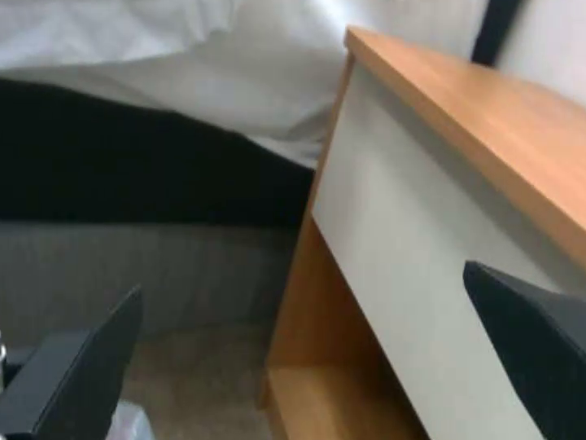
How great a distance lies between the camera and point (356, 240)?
407mm

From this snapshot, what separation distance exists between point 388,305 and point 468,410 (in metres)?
0.098

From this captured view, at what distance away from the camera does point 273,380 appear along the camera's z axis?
1.928 feet

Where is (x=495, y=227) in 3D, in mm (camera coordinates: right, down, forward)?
(132, 4, 264)

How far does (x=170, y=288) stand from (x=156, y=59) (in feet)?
0.944

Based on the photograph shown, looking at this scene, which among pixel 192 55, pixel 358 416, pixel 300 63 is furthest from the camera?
pixel 358 416

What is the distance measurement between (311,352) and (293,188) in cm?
19.8

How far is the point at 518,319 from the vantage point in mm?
101

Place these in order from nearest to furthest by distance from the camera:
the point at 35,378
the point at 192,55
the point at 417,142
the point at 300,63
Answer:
the point at 35,378, the point at 417,142, the point at 192,55, the point at 300,63

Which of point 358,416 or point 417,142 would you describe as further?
point 358,416

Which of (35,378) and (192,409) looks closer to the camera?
(35,378)

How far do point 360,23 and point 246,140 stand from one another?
0.170 m

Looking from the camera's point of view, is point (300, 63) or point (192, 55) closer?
point (192, 55)

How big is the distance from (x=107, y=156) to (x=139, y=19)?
143 millimetres

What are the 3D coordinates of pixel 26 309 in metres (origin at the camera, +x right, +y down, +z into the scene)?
(-0.355, 0.089, 0.501)

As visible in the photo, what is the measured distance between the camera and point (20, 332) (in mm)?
514

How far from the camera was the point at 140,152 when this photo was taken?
0.448 meters

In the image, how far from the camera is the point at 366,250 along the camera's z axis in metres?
0.392

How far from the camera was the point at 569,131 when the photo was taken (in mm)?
370

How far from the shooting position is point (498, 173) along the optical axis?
9.51 inches

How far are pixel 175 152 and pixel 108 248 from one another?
0.143 m

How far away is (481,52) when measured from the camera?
0.598 meters

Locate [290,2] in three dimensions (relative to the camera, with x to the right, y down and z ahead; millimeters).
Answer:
(-4, -173, 428)
